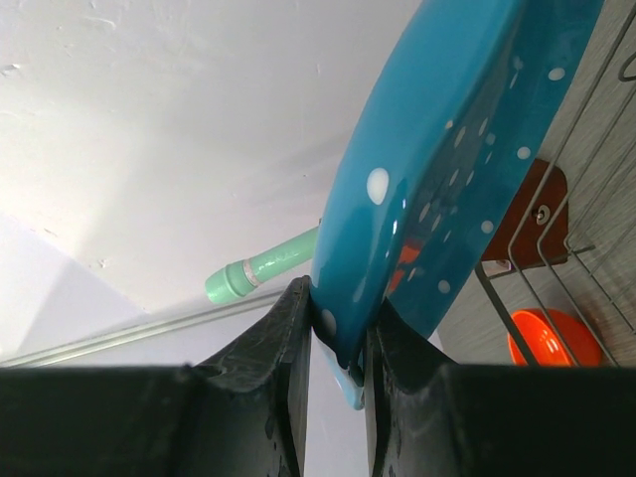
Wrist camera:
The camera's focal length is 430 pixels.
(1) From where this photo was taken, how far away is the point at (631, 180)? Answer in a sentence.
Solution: The point at (631, 180) has a depth from the camera of 13.4 in.
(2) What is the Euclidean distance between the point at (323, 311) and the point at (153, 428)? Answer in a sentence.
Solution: The segment joining the point at (323, 311) and the point at (153, 428) has a length of 3.4 in.
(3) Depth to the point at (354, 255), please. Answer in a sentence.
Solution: Relative to the camera, the point at (354, 255) sits at a depth of 4.2 in.
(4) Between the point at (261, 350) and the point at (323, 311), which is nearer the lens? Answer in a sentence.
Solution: Comparing the point at (323, 311) and the point at (261, 350), the smaller distance from the camera belongs to the point at (261, 350).
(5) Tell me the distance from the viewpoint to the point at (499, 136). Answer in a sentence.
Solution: The point at (499, 136) appears at a camera distance of 6.2 in.
